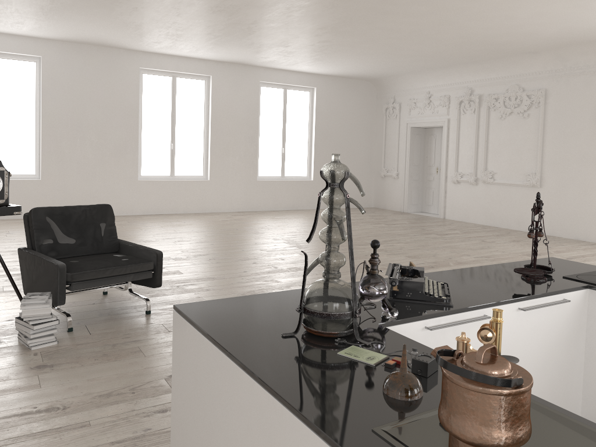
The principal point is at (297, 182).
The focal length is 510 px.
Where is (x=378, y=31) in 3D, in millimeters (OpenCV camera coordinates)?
(1467, -2741, 9364)

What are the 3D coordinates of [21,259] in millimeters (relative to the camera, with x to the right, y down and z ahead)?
(-2533, 706, 4719)

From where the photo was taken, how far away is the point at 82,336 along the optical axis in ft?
13.7

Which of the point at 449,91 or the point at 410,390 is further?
the point at 449,91

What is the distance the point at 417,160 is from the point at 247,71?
5398 mm

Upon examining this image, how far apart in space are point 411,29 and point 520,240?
4.58 metres

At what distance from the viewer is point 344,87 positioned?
49.3 feet

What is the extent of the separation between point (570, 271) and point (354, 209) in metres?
12.0

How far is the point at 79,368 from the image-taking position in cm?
358

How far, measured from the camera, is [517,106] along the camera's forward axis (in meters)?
11.5

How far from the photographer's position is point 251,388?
1525 mm

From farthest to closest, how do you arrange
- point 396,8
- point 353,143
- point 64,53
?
point 353,143, point 64,53, point 396,8

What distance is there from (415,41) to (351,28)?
62.7 inches

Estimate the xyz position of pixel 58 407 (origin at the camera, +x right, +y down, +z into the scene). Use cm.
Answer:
(-141, 133, 304)

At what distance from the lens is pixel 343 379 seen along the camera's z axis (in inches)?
58.5

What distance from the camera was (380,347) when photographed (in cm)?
175

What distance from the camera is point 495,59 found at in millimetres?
11554

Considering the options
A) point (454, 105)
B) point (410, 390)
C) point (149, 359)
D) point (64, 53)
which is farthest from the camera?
point (454, 105)

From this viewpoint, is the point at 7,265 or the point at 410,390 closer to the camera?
the point at 410,390

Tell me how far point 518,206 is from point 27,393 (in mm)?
10677

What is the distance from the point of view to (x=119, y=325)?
14.7 feet

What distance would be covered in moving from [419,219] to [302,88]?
15.9 feet

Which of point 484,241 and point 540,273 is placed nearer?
point 540,273
